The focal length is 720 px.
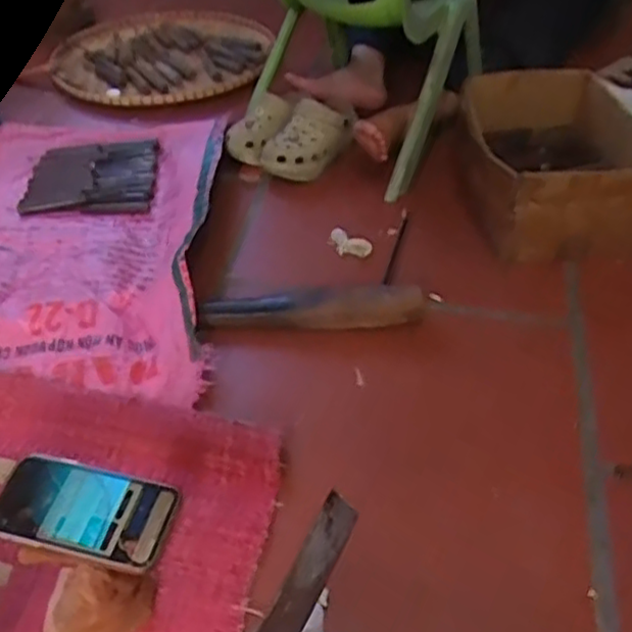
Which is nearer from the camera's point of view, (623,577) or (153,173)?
(623,577)

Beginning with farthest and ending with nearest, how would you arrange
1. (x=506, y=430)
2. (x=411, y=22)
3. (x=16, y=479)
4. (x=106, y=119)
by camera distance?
(x=106, y=119) → (x=411, y=22) → (x=506, y=430) → (x=16, y=479)

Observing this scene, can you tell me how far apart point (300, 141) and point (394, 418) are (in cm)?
52.5

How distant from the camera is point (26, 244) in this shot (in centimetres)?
110.2

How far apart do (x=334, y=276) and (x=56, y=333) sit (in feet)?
1.365

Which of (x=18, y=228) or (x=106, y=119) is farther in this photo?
(x=106, y=119)

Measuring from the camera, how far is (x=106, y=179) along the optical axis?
3.989 feet

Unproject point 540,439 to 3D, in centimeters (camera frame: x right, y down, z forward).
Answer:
(26.5, 14.6, 85.0)

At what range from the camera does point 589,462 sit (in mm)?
822

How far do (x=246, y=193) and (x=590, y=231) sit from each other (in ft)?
1.801

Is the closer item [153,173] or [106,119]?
[153,173]

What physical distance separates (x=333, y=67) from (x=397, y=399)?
76.5cm

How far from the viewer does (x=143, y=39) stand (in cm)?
158.8

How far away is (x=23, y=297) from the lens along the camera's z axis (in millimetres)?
983

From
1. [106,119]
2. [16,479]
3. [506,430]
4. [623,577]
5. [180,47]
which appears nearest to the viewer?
[16,479]

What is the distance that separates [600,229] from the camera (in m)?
1.039

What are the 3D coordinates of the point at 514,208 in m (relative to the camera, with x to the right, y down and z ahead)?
(0.281, -0.152, 1.018)

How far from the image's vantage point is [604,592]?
716 mm

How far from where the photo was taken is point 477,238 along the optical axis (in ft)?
3.564

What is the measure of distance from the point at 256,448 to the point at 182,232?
1.292 feet

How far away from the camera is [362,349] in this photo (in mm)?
926

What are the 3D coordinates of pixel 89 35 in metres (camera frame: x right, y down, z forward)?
(-0.527, -0.653, 1.655)

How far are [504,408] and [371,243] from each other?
13.77 inches
